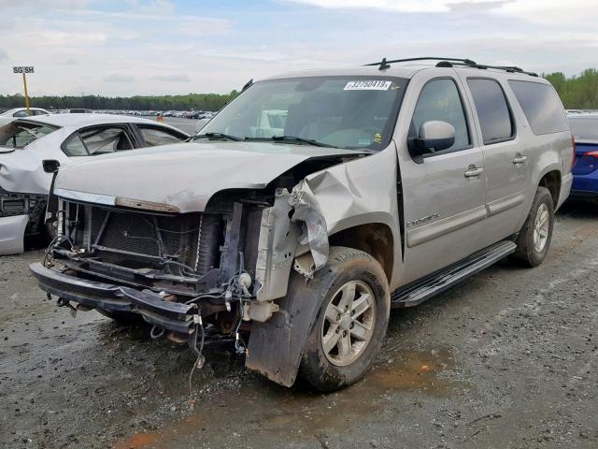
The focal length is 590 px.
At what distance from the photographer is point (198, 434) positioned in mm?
3084

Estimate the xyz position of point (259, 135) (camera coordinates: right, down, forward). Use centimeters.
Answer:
(-30, -68, 449)

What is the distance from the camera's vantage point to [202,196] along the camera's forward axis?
9.92 ft

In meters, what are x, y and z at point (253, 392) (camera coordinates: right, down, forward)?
(-0.27, 1.02, 3.57)

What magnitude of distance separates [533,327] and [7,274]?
5.10 metres

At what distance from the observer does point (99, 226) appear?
12.0ft

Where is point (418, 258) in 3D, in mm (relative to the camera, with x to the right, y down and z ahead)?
(862, 247, 4254)

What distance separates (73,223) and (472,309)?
334 centimetres

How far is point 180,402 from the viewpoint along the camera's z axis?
11.2 feet

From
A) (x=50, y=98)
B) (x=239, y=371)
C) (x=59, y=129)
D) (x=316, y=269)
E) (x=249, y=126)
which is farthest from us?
(x=50, y=98)

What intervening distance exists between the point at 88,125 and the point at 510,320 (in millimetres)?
5311

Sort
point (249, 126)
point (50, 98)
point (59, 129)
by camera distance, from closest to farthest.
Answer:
point (249, 126) < point (59, 129) < point (50, 98)

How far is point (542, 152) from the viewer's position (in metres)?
5.96

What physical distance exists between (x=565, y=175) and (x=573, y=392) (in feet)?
12.4

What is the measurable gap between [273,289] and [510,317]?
2.68m

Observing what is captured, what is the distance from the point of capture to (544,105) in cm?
632

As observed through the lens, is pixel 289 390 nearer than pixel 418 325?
Yes

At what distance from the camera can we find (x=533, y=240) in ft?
20.4

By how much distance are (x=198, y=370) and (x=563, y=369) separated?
2.42 m

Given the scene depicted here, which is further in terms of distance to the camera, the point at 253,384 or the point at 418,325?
the point at 418,325

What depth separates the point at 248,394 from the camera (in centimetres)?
354

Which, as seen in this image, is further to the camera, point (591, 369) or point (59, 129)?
point (59, 129)

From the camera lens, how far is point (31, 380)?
12.3ft
